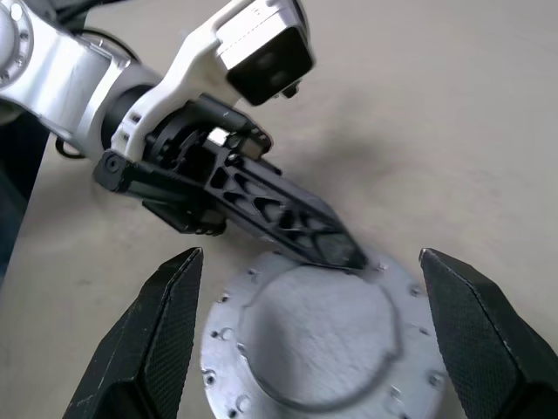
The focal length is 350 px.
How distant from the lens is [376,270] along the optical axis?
13.0cm

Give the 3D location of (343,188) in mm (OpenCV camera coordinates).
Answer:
(42, -12, 207)

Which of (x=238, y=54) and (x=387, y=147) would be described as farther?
(x=387, y=147)

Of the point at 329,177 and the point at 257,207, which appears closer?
the point at 257,207

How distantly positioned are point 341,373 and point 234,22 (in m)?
0.143

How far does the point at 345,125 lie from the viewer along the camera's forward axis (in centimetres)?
25.1

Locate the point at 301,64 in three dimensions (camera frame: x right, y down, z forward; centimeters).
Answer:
(1.3, -6.6, 15.7)

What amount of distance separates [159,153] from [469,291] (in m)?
0.117

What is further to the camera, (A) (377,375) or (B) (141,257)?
(B) (141,257)

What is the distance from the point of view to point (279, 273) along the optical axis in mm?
135

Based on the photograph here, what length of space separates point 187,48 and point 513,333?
14.9 cm

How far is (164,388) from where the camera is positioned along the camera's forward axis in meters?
0.068

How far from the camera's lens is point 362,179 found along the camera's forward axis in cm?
20.9

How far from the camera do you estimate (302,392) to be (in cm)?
11.0

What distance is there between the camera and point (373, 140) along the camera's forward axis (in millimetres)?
234

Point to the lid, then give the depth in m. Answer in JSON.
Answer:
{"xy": [318, 335], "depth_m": 0.119}

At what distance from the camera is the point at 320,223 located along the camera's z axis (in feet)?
0.422

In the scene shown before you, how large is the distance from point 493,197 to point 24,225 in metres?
0.313
